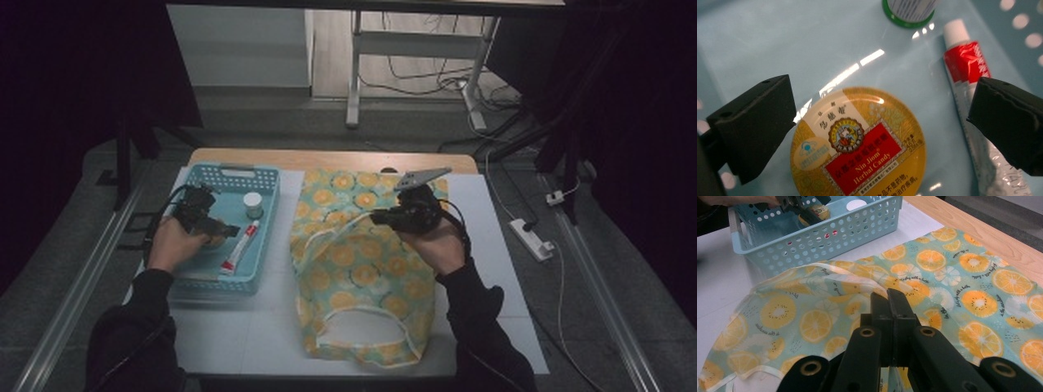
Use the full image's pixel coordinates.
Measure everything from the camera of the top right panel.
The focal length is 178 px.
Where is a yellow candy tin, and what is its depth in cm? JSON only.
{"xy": [858, 143], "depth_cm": 9.1}
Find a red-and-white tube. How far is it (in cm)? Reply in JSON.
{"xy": [968, 76], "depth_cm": 10.7}
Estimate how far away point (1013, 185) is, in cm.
10.0
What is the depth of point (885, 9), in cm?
12.5
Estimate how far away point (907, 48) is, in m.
0.126
